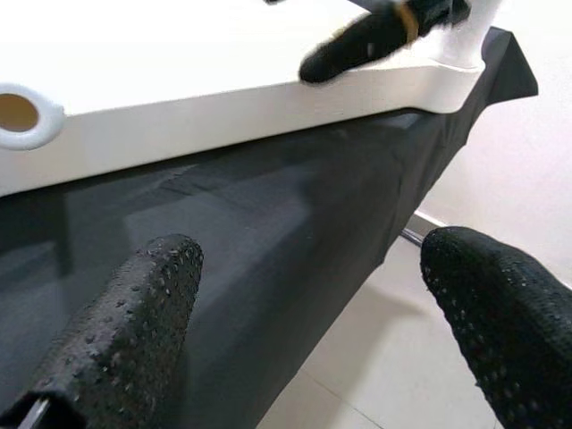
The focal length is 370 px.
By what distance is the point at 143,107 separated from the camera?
17.3 cm

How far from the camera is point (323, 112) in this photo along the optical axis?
0.25 metres

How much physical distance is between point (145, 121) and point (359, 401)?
0.81 meters

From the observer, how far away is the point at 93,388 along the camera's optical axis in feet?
0.18

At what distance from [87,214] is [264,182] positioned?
0.302ft

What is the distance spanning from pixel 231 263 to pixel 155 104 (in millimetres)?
85

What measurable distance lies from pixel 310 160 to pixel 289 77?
0.05 metres

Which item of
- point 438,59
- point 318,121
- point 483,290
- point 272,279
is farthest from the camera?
point 438,59

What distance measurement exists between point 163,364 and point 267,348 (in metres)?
0.12

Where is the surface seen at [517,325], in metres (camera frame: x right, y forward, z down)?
(0.042, 0.065, 0.020)

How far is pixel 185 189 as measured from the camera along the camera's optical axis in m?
0.20

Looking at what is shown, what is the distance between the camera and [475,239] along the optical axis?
0.08 m

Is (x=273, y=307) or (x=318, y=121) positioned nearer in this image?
(x=273, y=307)

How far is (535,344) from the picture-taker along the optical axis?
61 millimetres

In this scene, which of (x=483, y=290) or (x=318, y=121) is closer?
(x=483, y=290)

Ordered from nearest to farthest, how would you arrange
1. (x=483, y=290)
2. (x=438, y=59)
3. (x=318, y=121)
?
(x=483, y=290), (x=318, y=121), (x=438, y=59)

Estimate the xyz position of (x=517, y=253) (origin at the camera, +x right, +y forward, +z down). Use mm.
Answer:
(48, 75, 8)

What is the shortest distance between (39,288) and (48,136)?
0.197 ft

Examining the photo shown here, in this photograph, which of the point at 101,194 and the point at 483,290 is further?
the point at 101,194

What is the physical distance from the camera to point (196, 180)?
203 millimetres

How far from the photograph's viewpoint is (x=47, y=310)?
0.453ft

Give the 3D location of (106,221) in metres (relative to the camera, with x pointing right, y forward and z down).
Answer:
(-0.086, 0.173, 0.003)

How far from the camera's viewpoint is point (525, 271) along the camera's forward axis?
69mm
